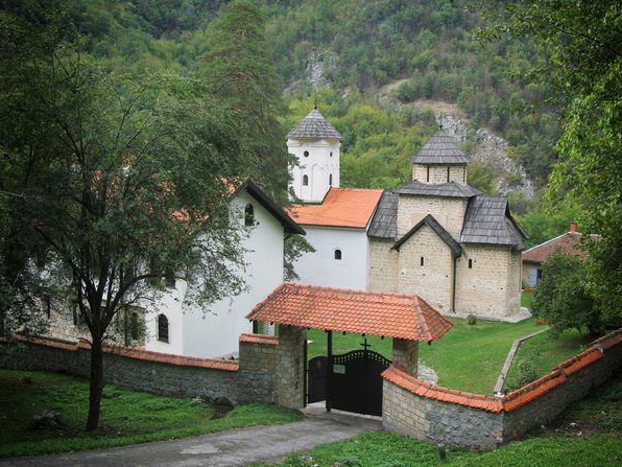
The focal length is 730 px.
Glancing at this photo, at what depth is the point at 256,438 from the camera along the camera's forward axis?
1346cm

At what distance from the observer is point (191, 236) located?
14.2m

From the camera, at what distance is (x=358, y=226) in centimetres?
3279

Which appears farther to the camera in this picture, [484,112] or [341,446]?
[484,112]

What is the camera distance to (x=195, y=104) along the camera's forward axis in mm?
14847

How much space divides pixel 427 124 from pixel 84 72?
219ft

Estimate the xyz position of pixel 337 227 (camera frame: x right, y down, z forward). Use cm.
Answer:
(121, -28, 3327)

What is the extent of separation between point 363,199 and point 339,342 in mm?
10224

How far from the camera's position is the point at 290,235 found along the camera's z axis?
1064 inches

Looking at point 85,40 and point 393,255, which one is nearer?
point 85,40

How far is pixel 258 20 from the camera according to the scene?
2852cm

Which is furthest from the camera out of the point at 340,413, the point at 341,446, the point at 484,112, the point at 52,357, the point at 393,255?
the point at 484,112

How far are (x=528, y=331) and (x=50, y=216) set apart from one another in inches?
713

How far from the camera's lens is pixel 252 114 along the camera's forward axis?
1036 inches

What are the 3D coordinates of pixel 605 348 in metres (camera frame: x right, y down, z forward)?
(6.21, 2.42, 15.34)

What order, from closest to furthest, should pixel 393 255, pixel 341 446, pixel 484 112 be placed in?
pixel 341 446 → pixel 393 255 → pixel 484 112

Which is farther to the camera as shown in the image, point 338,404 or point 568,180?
point 338,404

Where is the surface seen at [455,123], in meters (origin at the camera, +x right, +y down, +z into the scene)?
(15.34, -11.63, 77.60)

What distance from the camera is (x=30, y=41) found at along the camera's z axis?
41.2 feet

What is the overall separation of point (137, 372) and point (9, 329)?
20.4 ft

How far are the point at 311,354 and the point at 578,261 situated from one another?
884 centimetres

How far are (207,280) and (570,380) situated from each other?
7401 millimetres

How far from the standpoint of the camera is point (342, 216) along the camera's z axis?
33608 mm
